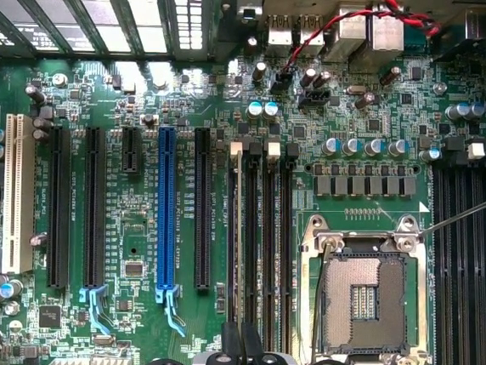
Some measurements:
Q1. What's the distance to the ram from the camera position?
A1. Around 195 millimetres.

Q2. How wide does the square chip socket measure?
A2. Around 49 millimetres.

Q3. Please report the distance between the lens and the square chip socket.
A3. Around 198 millimetres.

